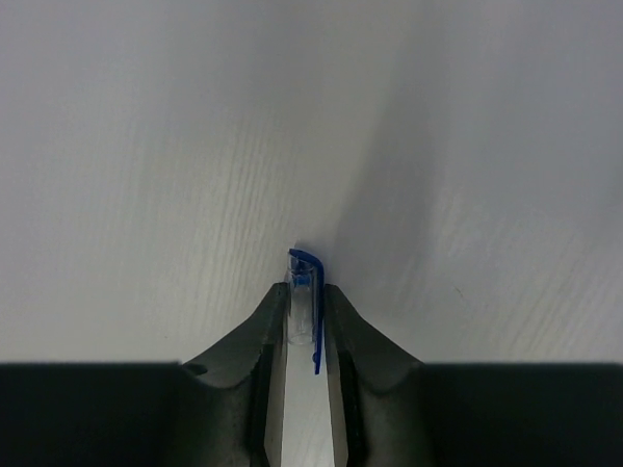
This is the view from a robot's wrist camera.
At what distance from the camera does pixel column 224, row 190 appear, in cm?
14.4 cm.
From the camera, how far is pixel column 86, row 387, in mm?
33 mm.
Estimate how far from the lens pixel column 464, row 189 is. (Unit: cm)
13.3 cm.
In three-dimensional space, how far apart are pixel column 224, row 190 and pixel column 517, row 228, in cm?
10.0 cm.
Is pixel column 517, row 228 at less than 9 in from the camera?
Yes.
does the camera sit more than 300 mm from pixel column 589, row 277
No.
